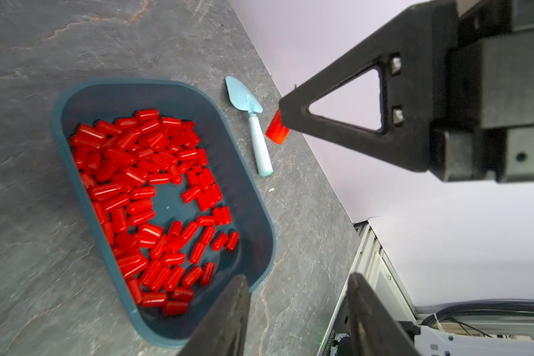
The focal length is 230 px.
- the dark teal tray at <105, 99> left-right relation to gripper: left
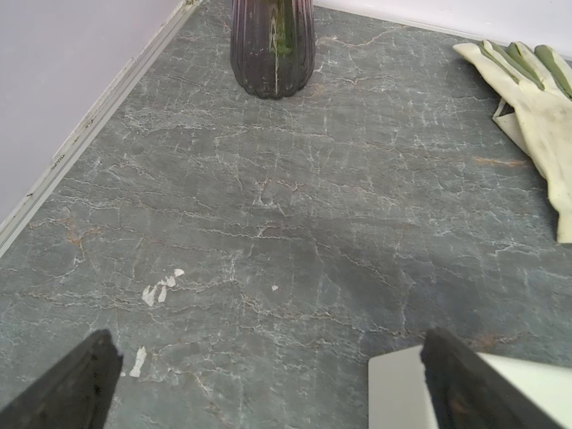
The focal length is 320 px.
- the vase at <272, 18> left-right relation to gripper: right
